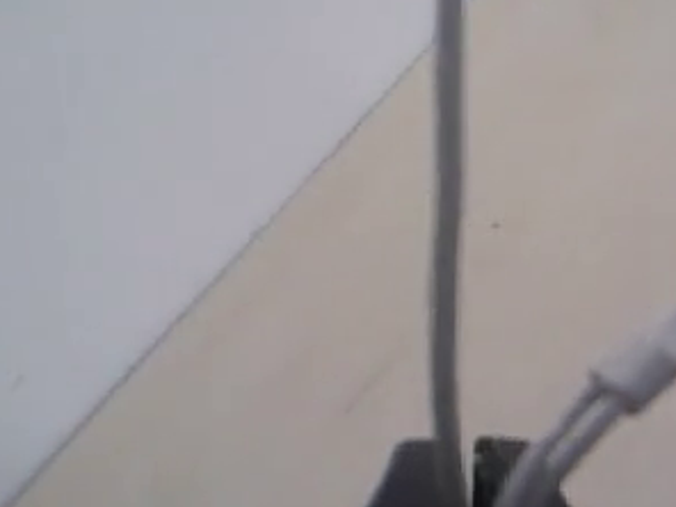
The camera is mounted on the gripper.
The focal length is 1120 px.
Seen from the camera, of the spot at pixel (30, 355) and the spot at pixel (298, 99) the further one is the spot at pixel (298, 99).
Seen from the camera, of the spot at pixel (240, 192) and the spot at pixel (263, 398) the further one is the spot at pixel (240, 192).
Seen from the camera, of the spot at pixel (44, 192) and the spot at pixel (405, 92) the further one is the spot at pixel (405, 92).
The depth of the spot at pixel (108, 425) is 22.0 inches.
